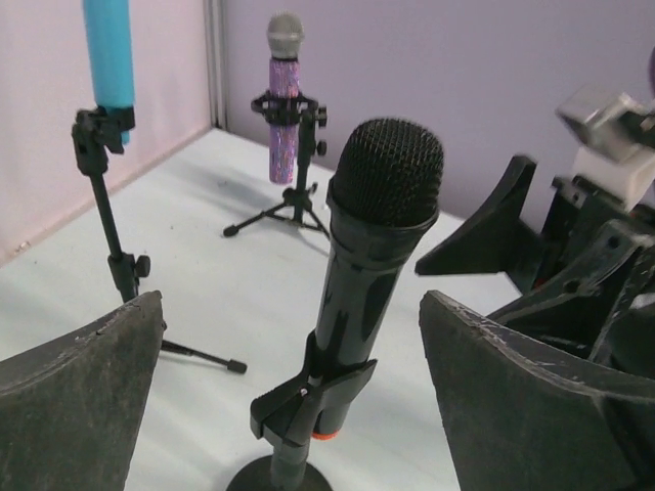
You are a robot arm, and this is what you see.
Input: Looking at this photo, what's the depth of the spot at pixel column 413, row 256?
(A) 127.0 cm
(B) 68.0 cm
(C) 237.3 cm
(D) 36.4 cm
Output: (B)
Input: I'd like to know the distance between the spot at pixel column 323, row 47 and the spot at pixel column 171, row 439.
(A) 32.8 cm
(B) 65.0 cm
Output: (B)
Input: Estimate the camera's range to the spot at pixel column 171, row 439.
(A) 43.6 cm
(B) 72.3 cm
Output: (A)
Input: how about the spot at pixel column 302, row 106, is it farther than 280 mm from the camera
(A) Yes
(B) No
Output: (A)
